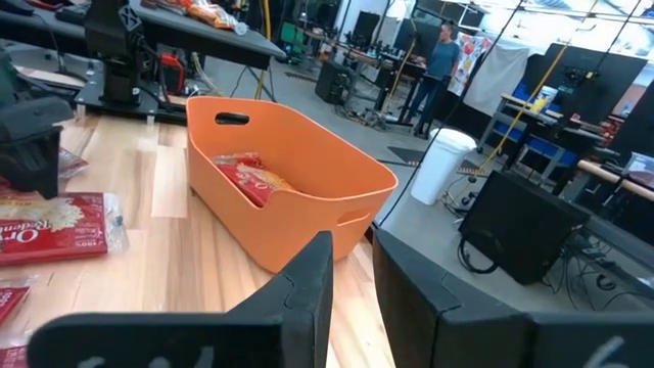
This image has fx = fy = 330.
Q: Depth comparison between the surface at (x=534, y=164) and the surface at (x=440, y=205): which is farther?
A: The surface at (x=534, y=164) lies farther out.
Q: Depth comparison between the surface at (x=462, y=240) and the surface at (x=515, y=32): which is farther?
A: The surface at (x=515, y=32) lies farther out.
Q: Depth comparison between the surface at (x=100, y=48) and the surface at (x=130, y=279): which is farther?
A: The surface at (x=100, y=48) lies farther out.
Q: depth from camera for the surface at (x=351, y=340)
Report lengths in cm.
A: Estimated at 33 cm.
